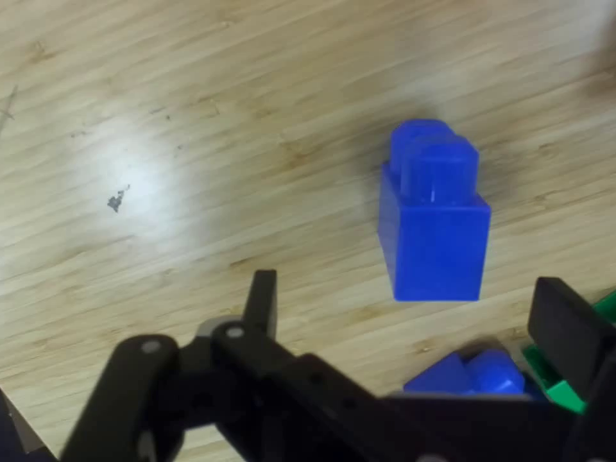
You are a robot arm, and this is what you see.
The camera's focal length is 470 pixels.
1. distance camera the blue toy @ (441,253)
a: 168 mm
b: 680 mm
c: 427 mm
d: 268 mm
a
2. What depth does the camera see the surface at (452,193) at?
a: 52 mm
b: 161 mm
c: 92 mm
b
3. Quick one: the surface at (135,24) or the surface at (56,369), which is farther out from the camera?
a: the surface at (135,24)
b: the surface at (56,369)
b
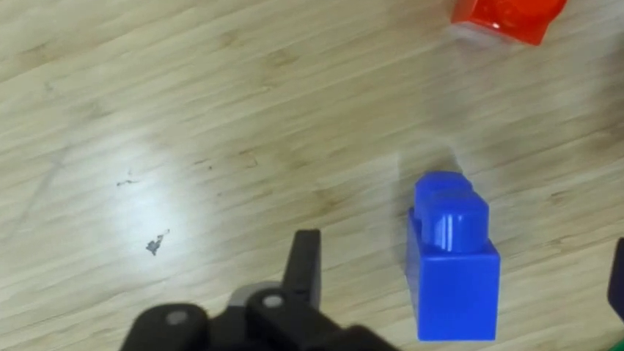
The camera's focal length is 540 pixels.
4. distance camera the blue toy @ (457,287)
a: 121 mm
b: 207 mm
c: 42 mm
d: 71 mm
b
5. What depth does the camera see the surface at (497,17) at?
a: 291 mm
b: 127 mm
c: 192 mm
c
